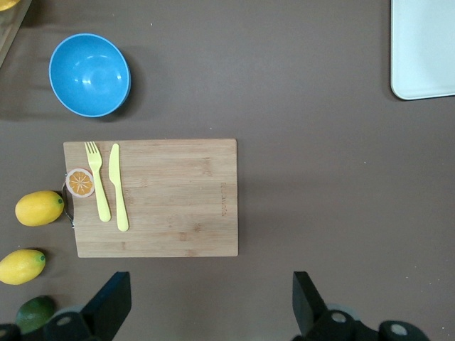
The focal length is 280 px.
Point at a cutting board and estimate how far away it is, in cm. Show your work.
Position in the image: (179, 185)
Edges: (72, 199), (237, 197)
Apparent span = √((237 − 72)² + (199 − 197)²) = 165 px
Physical span ≈ 32.2 cm
Depth = focal length × physical span / apparent span = 280 × 32.2 / 165 = 54.6 cm
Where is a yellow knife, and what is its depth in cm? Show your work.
Position in the image: (114, 160)
Edges: (112, 147), (122, 230)
Apparent span = √((122 − 112)² + (230 − 147)²) = 84 px
Physical span ≈ 16.7 cm
Depth = focal length × physical span / apparent span = 280 × 16.7 / 84 = 55.7 cm
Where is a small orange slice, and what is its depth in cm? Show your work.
Position in the image: (79, 179)
Edges: (77, 168), (81, 197)
Apparent span = √((81 − 77)² + (197 − 168)²) = 29 px
Physical span ≈ 5.7 cm
Depth = focal length × physical span / apparent span = 280 × 5.7 / 29 = 55.0 cm
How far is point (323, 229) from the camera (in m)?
0.56
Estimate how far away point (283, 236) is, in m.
0.56
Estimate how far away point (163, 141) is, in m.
0.52
